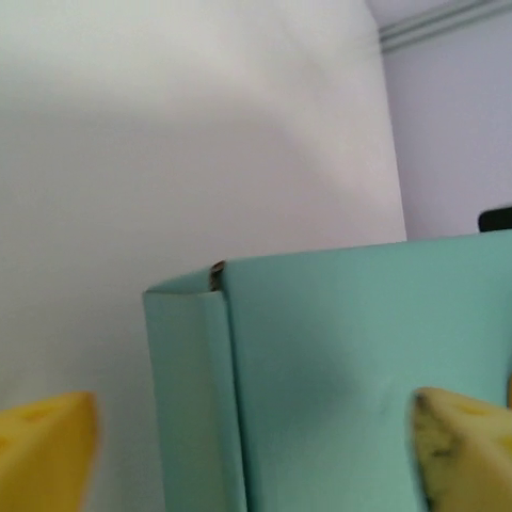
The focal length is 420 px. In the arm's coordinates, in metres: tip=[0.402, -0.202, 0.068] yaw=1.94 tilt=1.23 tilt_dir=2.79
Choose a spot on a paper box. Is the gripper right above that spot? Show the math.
Paper box: pixel (368, 374)
Where the gripper would land: (255, 411)
Error right in the picture ≈ 0.016 m
Error up in the picture ≈ 0.008 m
Picture right, in the arm's axes = (cos(yaw), sin(yaw)) = (cos(1.94), sin(1.94)) = (-0.361, 0.933)
Picture up, in the arm's axes = (-sin(yaw), cos(yaw)) = (-0.933, -0.361)
Move = error right · picture right + error up · picture up = 0.016 · (-0.361, 0.933) + 0.008 · (-0.933, -0.361) = (-0.013, 0.012) m
Target = tip + move = (0.402, -0.202) + (-0.013, 0.012) = (0.389, -0.190) m
Length of the move = √((-0.013)² + 0.012²) = 0.018 m
Lined up (within 0.02 m)? 0.018 < 0.02, so yes
